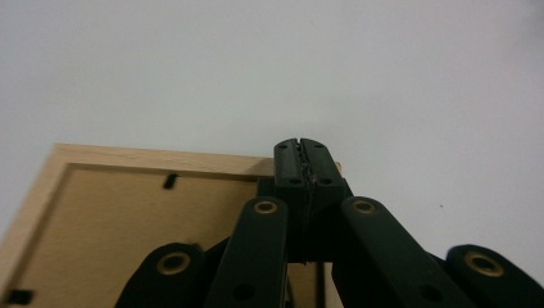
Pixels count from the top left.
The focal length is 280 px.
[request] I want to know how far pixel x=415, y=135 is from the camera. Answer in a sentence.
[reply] The camera is 162 mm from pixel x=415, y=135.
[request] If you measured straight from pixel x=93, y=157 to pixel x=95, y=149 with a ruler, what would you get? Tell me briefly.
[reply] approx 5 mm
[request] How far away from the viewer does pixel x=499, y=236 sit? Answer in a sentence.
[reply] I'd say 133 mm.
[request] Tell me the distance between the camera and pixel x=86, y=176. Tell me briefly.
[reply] 142 mm or so.
